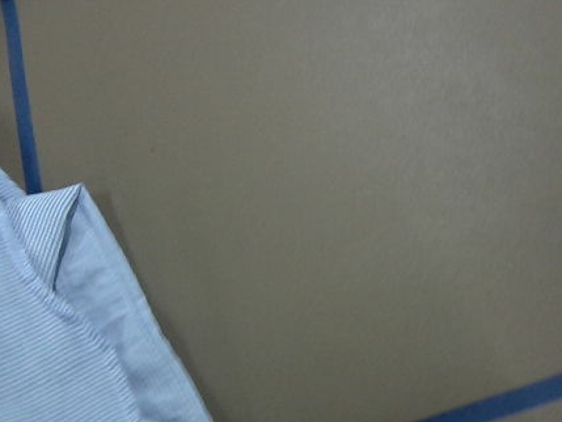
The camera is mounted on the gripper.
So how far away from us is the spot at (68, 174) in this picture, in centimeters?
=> 35.2 centimeters, roughly.
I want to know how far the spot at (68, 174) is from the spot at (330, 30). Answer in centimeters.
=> That's roughly 17.2 centimeters.
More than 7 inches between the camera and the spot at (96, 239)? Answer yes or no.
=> yes
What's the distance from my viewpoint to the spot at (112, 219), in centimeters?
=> It's 33.5 centimeters away.
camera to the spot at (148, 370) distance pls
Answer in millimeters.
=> Approximately 292 millimeters.
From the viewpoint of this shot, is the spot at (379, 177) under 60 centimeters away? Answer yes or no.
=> yes
